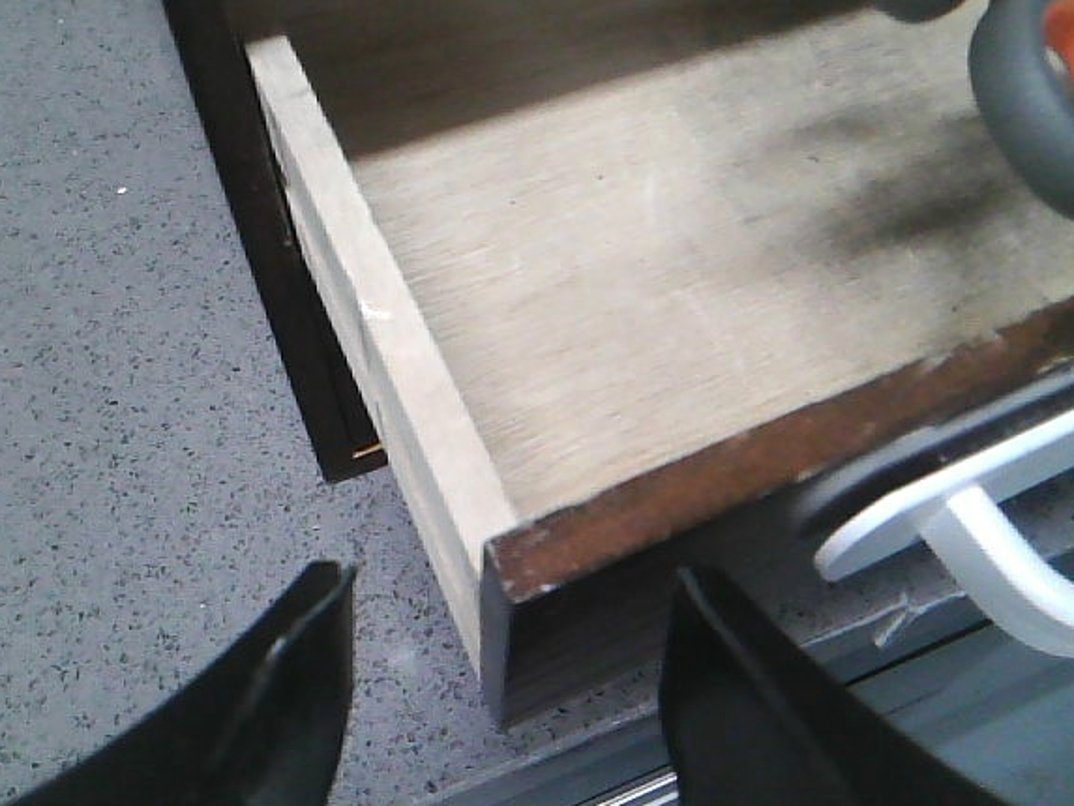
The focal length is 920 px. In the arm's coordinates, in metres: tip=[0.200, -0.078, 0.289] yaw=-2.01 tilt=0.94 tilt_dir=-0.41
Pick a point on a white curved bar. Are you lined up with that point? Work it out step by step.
White curved bar: pixel (986, 516)
Where the gripper would land, going straight down: (513, 634)
Error right in the image ≈ 0.076 m
Error up in the image ≈ 0.028 m
Image right, in the arm's axes = (cos(yaw), sin(yaw)) = (cos(-2.01), sin(-2.01)) = (-0.425, -0.905)
Image up, in the arm's axes = (-sin(yaw), cos(yaw)) = (0.905, -0.425)
Move = error right * image right + error up * image up = 0.076 * (-0.425, -0.905) + 0.028 * (0.905, -0.425) = (-0.007, -0.081) m
Goal = tip + move = (0.200, -0.078) + (-0.007, -0.081) = (0.193, -0.159) m
Distance to move = sqrt((-0.007)^2 + (-0.081)^2) = 0.081 m
Lined up (within 0.02 m)? 0.081 >= 0.02, so no
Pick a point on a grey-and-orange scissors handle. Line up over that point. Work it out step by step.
Grey-and-orange scissors handle: pixel (1039, 89)
Where the gripper would land, going straight down: (513, 634)
Error right in the image ≈ 0.092 m
Error up in the image ≈ 0.098 m
Image right, in the arm's axes = (cos(yaw), sin(yaw)) = (cos(-2.01), sin(-2.01)) = (-0.425, -0.905)
Image up, in the arm's axes = (-sin(yaw), cos(yaw)) = (0.905, -0.425)
Move = error right * image right + error up * image up = 0.092 * (-0.425, -0.905) + 0.098 * (0.905, -0.425) = (0.050, -0.125) m
Goal = tip + move = (0.200, -0.078) + (0.050, -0.125) = (0.250, -0.203) m
Distance to move = sqrt(0.050^2 + (-0.125)^2) = 0.135 m
Already lined up (within 0.02 m)? 0.135 >= 0.02, so no
